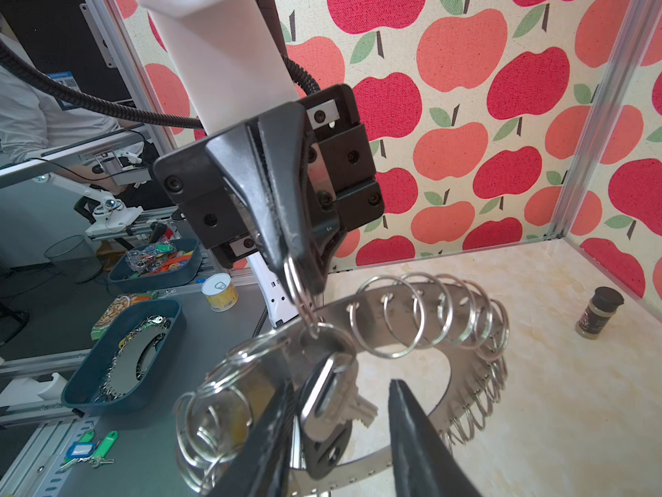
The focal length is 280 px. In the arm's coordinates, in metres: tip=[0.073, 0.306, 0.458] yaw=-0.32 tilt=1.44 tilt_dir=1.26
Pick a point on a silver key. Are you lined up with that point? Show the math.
Silver key: pixel (334, 404)
Where the gripper would land if lowered straight down: (337, 396)
Error right in the image ≈ -0.001 m
Error up in the image ≈ -0.001 m
Image right, in the arm's axes = (cos(yaw), sin(yaw)) = (cos(-0.32), sin(-0.32)) = (0.949, -0.315)
Image up, in the arm's axes = (-sin(yaw), cos(yaw)) = (0.315, 0.949)
Move = error right × image right + error up × image up = -0.001 × (0.949, -0.315) + (-0.001) × (0.315, 0.949) = (-0.001, -0.001) m
New position = tip + move = (0.073, 0.306) + (-0.001, -0.001) = (0.072, 0.305) m
Distance to move = √((-0.001)² + (-0.001)²) = 0.001 m
Lined up (within 0.02 m)? 0.001 < 0.02, so yes
